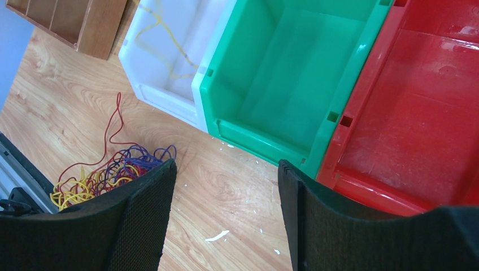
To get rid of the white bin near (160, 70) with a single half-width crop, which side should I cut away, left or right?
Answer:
Left.
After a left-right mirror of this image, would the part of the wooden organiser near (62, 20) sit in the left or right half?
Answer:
Right.
